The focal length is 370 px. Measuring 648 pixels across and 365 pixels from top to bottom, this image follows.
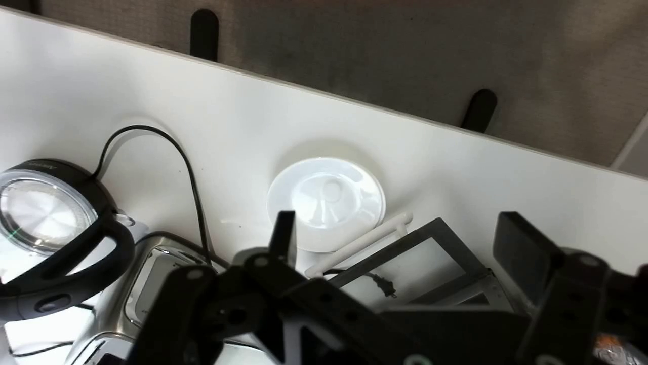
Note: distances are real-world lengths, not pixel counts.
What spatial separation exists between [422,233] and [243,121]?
0.296 meters

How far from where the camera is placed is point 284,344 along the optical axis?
0.327ft

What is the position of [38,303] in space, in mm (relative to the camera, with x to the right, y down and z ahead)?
(-325, 135, 420)

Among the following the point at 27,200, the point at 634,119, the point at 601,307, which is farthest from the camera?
the point at 634,119

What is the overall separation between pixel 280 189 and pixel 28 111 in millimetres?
354

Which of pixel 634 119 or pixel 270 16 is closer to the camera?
pixel 270 16

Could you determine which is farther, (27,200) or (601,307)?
(27,200)

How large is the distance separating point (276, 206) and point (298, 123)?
0.134m

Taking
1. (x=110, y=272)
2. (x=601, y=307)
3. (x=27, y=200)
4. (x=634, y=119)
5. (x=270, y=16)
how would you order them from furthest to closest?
(x=634, y=119)
(x=270, y=16)
(x=27, y=200)
(x=110, y=272)
(x=601, y=307)

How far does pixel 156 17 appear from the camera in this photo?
115.1 centimetres

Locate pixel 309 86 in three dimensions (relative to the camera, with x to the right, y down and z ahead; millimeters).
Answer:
(-58, -330, 1252)

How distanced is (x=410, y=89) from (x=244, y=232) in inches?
34.46

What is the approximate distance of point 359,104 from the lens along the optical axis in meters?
0.490

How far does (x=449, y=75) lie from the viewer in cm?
123.4

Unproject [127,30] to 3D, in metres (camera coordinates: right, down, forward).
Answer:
(-0.626, -0.486, 1.172)

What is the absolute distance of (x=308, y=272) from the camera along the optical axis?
0.606m

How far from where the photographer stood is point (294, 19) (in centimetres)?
115.2

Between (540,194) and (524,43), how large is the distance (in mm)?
846

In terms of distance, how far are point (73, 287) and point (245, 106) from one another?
0.295 metres

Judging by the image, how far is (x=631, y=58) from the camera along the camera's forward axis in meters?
1.200

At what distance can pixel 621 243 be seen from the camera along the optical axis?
1.929ft

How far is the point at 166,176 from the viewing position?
550mm

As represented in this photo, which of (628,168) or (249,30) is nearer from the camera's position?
(249,30)
